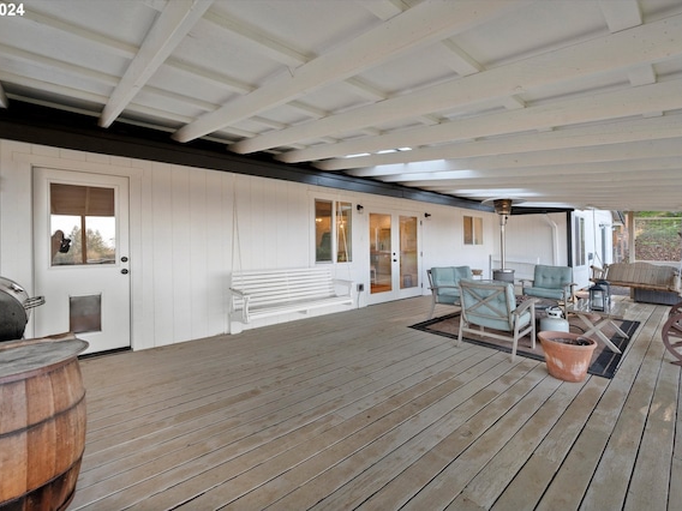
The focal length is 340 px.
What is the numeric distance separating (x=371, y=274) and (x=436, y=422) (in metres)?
4.47

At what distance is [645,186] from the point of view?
5.22m

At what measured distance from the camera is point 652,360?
3.38 meters

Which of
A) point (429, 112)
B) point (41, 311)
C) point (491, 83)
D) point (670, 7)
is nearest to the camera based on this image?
point (670, 7)

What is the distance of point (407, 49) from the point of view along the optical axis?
5.95 ft

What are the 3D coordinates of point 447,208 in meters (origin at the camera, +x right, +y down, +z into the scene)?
(2.68, -1.20, 8.39)

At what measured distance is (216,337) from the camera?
177 inches

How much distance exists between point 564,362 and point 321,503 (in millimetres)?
2434

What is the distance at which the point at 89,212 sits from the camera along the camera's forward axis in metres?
3.80

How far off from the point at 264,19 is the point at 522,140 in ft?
8.78

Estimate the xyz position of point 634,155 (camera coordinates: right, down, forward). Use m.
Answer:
(3.00, -1.03, 3.33)

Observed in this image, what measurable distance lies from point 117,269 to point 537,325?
5498 mm

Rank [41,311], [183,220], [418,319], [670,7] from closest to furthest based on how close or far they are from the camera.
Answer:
[670,7] → [41,311] → [183,220] → [418,319]

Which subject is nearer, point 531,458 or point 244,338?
point 531,458

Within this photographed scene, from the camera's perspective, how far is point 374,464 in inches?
73.6

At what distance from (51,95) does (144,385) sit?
2.76 metres

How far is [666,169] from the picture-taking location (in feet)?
13.2

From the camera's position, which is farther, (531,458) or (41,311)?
(41,311)

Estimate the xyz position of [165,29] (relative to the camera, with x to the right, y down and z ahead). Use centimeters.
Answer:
(-95, -123, 187)

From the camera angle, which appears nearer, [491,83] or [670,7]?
[670,7]

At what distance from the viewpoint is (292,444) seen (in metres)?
2.09

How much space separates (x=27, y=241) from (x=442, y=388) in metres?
4.12

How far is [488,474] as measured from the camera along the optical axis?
1768mm
